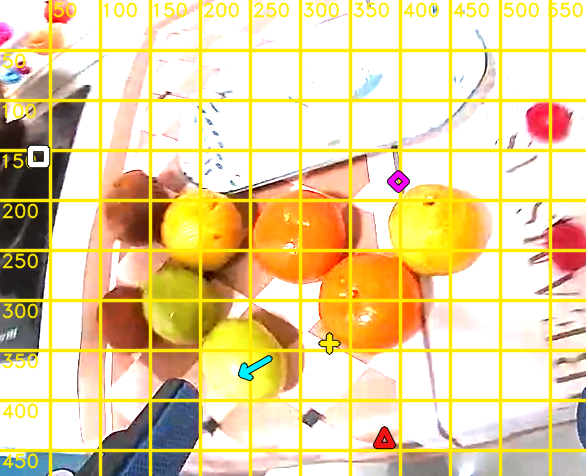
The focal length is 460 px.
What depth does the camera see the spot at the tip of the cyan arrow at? Roughly 0.276 m.
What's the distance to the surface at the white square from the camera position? That's 0.614 m.
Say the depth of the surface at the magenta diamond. 0.329 m from the camera.
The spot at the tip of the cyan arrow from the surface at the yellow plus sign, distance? It comes to 0.066 m.
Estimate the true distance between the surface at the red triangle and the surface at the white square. roughly 0.620 m
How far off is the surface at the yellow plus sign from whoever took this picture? Around 0.305 m.
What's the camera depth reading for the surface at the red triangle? Maybe 0.267 m.
